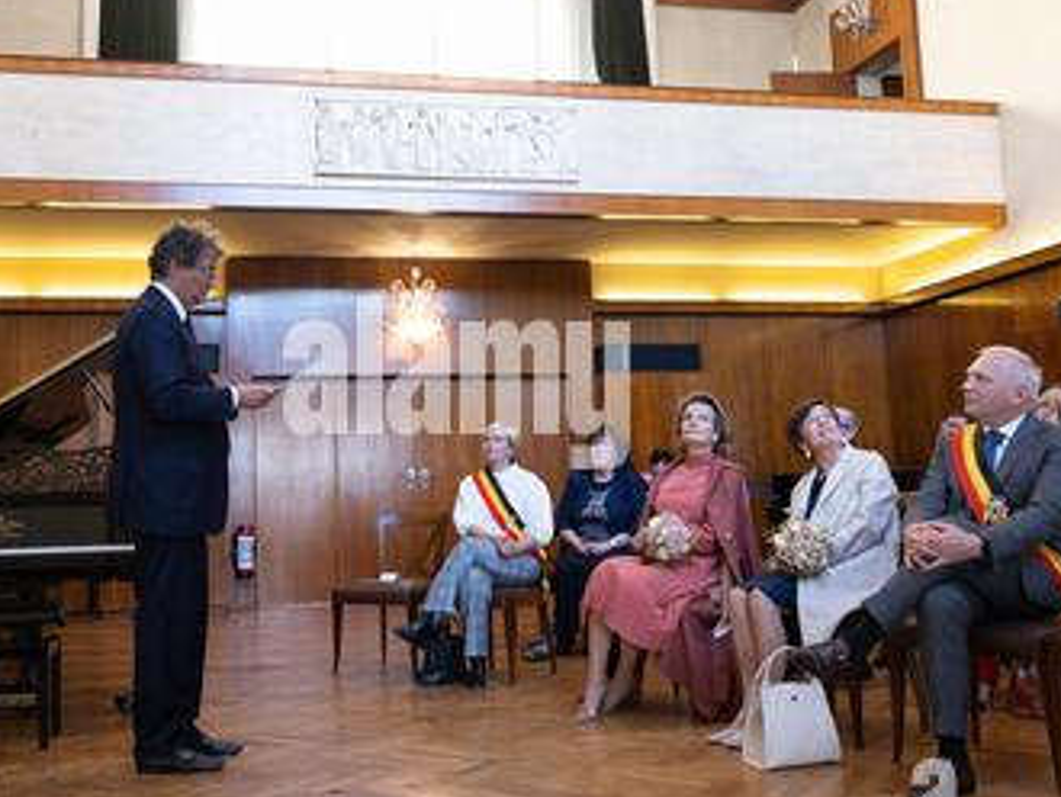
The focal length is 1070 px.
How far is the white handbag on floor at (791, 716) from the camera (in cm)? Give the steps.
Endpoints: (791, 646), (791, 768)
Actual size ≈ 33.1 cm
Apparent size = 768 - 646 = 122 px
Depth = focal length * actual size / apparent size = 1070 * 33.1 / 122 = 290.3 cm
